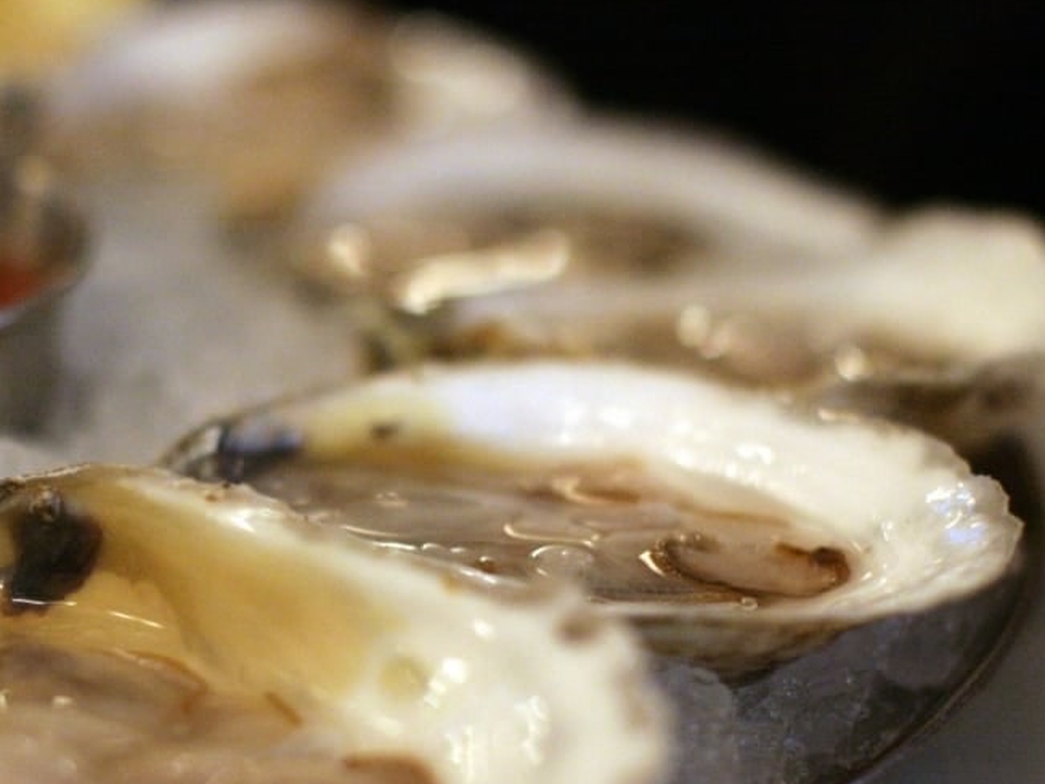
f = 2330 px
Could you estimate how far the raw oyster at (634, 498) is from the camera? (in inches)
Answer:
9.1 inches
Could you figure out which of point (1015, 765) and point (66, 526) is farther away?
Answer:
Point (1015, 765)
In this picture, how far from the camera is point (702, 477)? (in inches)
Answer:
9.1 inches
